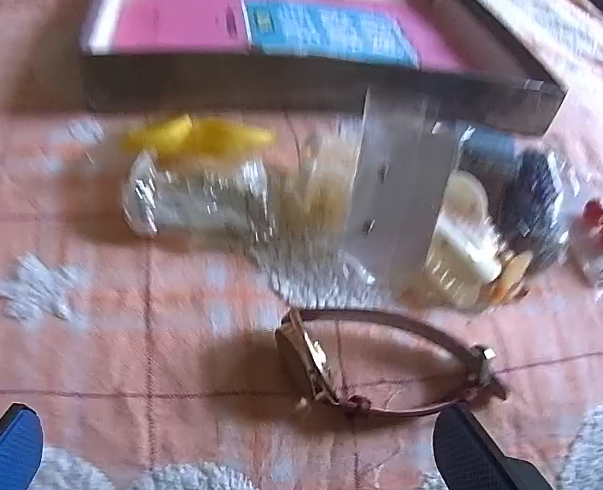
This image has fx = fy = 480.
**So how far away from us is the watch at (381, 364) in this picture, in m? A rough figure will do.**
~0.19 m

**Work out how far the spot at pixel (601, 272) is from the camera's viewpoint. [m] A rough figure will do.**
~0.24 m

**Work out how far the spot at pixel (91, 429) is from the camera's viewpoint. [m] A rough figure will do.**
~0.15 m

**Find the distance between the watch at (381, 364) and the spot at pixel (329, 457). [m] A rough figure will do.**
~0.04 m

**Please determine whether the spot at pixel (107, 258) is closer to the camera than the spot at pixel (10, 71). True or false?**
true

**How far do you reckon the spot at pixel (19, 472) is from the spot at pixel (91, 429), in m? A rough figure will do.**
~0.07 m

